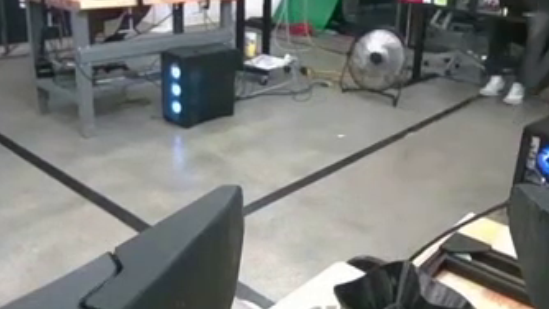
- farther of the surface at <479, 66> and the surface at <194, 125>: surface at <479, 66>
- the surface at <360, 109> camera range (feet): 13.5
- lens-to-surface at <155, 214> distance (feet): 8.7
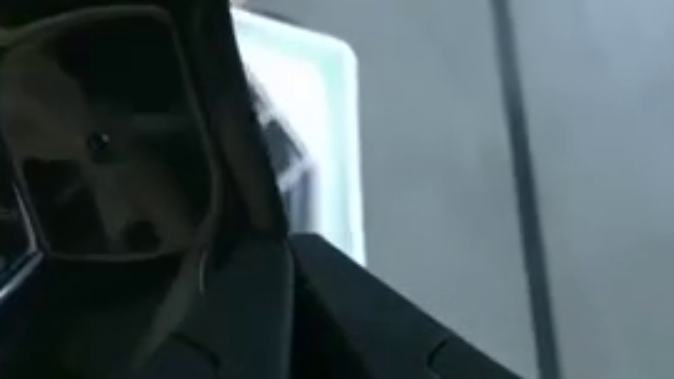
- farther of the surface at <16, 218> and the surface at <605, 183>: surface at <605, 183>
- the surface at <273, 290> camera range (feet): 0.3
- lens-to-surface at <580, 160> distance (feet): 7.4
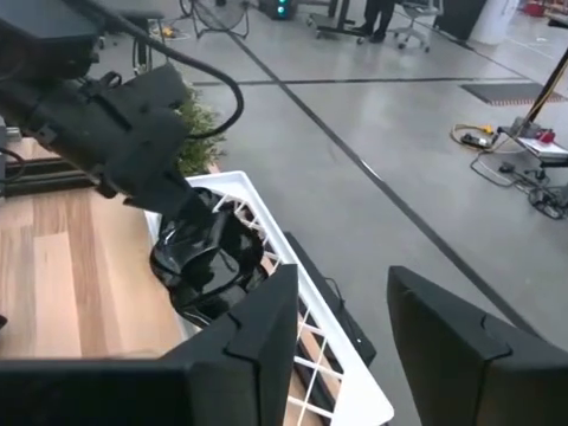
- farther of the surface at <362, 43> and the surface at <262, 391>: surface at <362, 43>
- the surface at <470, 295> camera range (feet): 5.9
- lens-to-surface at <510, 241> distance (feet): 7.1
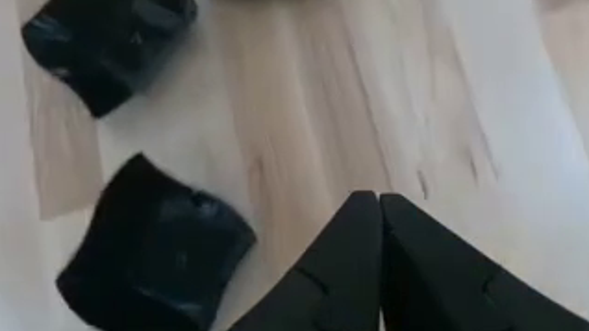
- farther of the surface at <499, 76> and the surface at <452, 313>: surface at <499, 76>
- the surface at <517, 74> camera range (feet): 1.0
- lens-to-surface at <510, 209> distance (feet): 1.0
